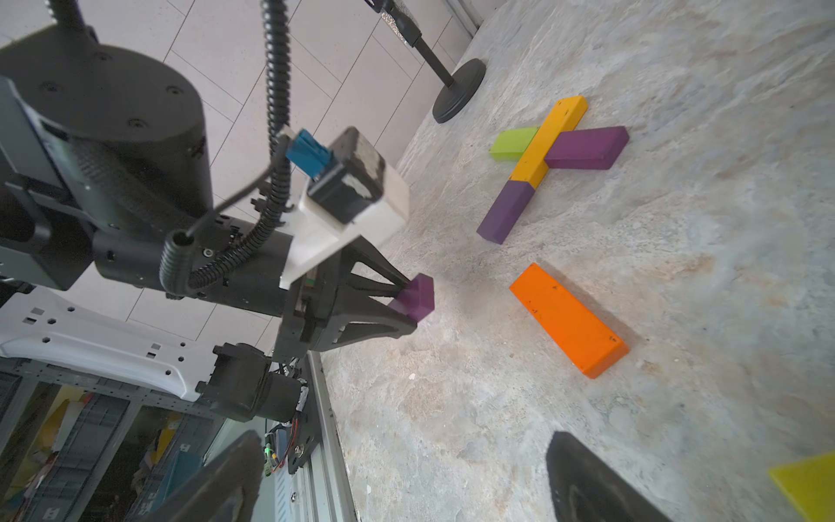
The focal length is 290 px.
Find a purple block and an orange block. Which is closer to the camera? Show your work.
Purple block: pixel (589, 149), depth ≈ 25.0 cm
Orange block: pixel (589, 343), depth ≈ 18.5 cm
Compare the depths: 18.5 < 25.0
Closer to the camera: orange block
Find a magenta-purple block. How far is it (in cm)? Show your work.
Location: (413, 301)
Edge pixels: (403, 314), (433, 284)
Size in pixels = √((433 - 403)² + (314 - 284)²) = 42 px
Real size ≈ 3.6 cm
Depth = focal length · real size / size in pixels = 290 · 3.6 / 42 = 24.9 cm
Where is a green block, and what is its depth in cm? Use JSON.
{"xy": [511, 144], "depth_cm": 34.0}
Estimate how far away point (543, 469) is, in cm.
18.9
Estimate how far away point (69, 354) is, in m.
0.320
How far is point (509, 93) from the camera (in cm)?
42.5
